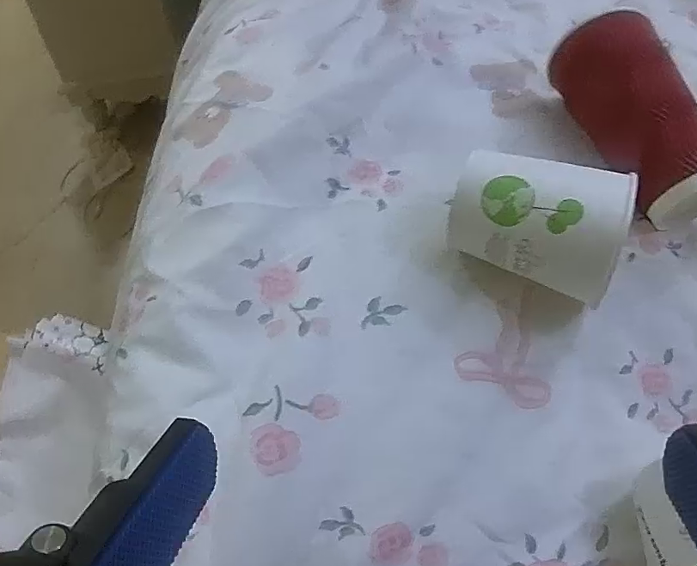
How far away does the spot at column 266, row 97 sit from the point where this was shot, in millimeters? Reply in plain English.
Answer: Seen from the camera, the spot at column 266, row 97 lies at a depth of 306 millimeters.
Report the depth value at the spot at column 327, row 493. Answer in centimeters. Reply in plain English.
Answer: The camera is separated from the spot at column 327, row 493 by 21 centimeters.
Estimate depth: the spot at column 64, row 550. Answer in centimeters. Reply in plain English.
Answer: The range from the camera to the spot at column 64, row 550 is 7 centimeters.
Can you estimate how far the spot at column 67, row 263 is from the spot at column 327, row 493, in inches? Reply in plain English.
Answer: Between the spot at column 327, row 493 and the spot at column 67, row 263, the distance is 33 inches.
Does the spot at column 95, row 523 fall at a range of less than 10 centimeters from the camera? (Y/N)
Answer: Y
